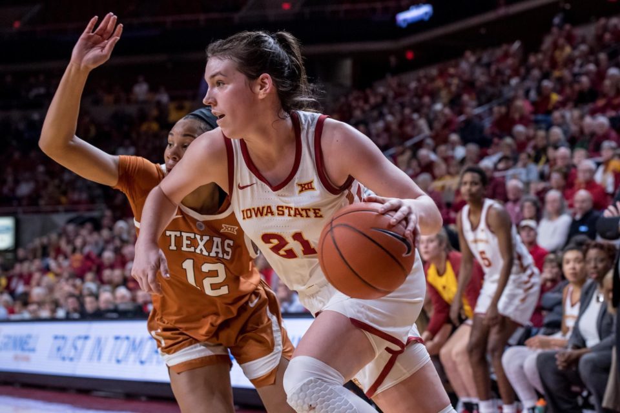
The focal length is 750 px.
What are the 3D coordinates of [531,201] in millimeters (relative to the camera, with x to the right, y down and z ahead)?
(2161, -47, 7348)

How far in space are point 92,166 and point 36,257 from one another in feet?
42.8

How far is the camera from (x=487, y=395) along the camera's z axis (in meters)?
5.62

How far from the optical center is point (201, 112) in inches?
127

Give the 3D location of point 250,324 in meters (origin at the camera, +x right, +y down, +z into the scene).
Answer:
(-0.25, 0.49, 3.15)

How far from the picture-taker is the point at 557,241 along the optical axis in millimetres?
7156

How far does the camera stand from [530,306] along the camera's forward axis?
576 centimetres

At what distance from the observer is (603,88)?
1066 centimetres

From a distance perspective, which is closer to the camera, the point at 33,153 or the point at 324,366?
the point at 324,366

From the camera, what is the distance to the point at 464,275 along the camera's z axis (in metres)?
5.87

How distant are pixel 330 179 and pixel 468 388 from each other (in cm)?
382

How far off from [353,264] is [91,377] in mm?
6701

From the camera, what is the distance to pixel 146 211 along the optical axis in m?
2.58

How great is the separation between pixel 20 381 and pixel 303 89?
8.01 m

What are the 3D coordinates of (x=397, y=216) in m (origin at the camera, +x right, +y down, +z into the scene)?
(0.25, 0.03, 2.12)

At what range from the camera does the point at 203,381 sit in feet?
9.77

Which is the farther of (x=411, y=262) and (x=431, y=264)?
(x=431, y=264)

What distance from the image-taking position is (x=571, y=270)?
18.0 feet

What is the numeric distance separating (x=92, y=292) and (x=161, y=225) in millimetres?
7802

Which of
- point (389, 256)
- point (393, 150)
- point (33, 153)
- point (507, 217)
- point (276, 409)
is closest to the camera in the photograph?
point (389, 256)

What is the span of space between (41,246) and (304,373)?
46.9 feet

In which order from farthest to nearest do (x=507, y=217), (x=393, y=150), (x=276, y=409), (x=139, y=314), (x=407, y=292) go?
(x=393, y=150), (x=139, y=314), (x=507, y=217), (x=276, y=409), (x=407, y=292)
